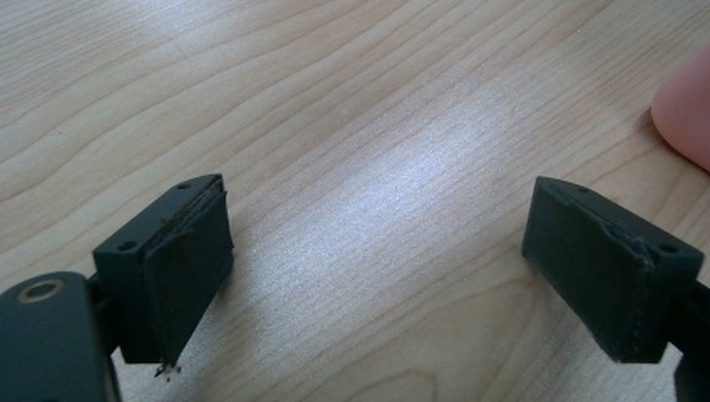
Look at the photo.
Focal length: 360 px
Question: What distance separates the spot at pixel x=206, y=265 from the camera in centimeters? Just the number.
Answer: 7.8

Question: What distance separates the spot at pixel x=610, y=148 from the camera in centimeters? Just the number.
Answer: 11.8

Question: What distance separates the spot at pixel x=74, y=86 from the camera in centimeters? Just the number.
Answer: 12.4

